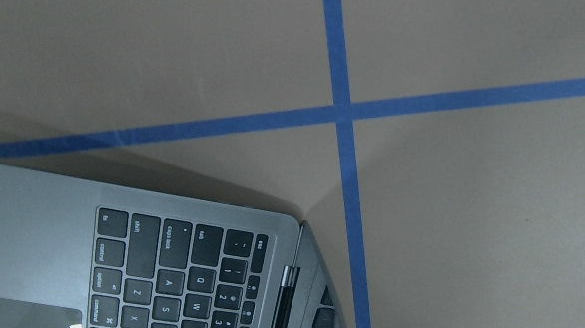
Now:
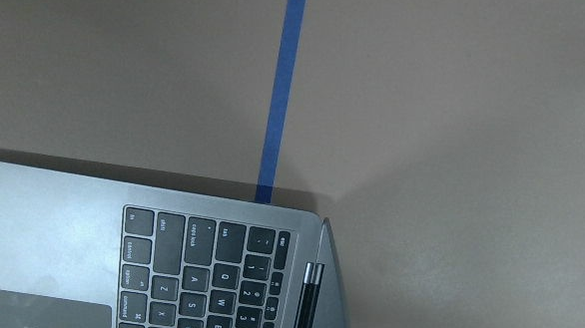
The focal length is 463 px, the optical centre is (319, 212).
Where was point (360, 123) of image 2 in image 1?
[439, 313]
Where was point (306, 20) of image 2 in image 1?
[368, 247]
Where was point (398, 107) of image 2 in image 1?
[471, 292]
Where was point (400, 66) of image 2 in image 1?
[463, 260]
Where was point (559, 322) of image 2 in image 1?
out of view
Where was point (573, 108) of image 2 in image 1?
out of view
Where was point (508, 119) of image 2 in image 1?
[583, 276]
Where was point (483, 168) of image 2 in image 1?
[571, 323]
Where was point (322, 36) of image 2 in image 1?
[385, 255]
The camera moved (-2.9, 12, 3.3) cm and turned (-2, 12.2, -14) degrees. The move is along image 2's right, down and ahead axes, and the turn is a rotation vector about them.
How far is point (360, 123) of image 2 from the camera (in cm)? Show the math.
Same point in image 1: (439, 313)
Lens distortion: small
With the camera's turn undone = (439, 313) rotated by (2, -12.2, 14) degrees = (313, 307)
Shift in y = 307 − 123 = 184 px
Pixels from centre = 307 − 212 = 95 px
Depth = (focal length × move down − pixels from centre × move ahead) ÷ shift = (463 × 12 − 95 × 3.3) ÷ 184 = (5556 − 313.5) ÷ 184 = 5242.5 ÷ 184 = 28.5 cm
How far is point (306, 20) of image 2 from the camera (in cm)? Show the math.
Same point in image 1: (368, 247)
Lens distortion: small
With the camera's turn undone = (368, 247) rotated by (2, -12.2, 14) degrees = (262, 230)
Shift in y = 230 − 20 = 210 px
Pixels from centre = 230 − 212 = 18 px
Depth = (focal length × move down − pixels from centre × move ahead) ÷ shift = (463 × 12 − 18 × 3.3) ÷ 210 = (5556 − 59.4) ÷ 210 = 5496.6 ÷ 210 = 26.2 cm
